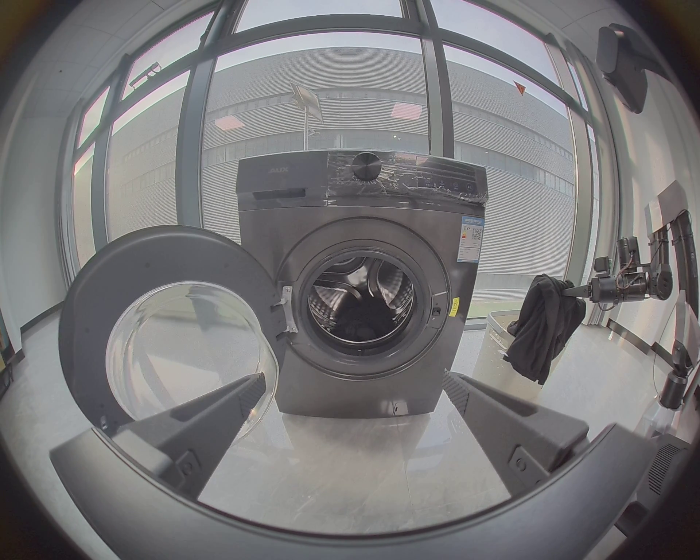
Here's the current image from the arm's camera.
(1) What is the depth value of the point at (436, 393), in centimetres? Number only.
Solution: 55.8
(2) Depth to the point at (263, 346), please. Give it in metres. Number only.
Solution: 0.304
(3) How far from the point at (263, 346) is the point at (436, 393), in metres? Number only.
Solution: 0.587
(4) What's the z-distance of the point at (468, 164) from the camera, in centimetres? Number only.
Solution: 35.0
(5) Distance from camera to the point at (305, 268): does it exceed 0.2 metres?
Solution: Yes.
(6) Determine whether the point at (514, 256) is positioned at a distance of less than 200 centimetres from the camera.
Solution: Yes.
